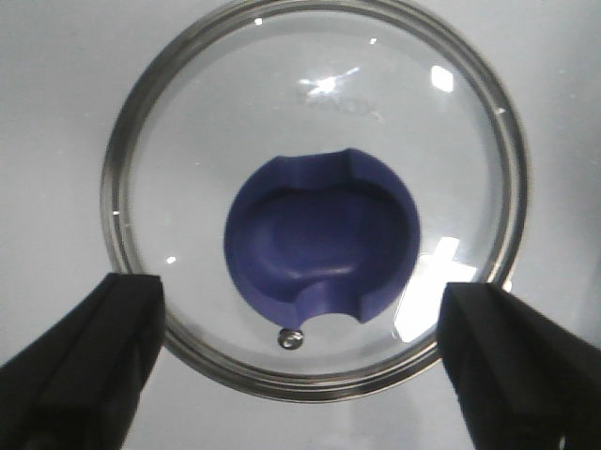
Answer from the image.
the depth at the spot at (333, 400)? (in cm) The camera is 20.7 centimetres from the spot at (333, 400).
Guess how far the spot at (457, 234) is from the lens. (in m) 0.200 metres, roughly.
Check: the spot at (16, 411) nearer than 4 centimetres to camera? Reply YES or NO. NO
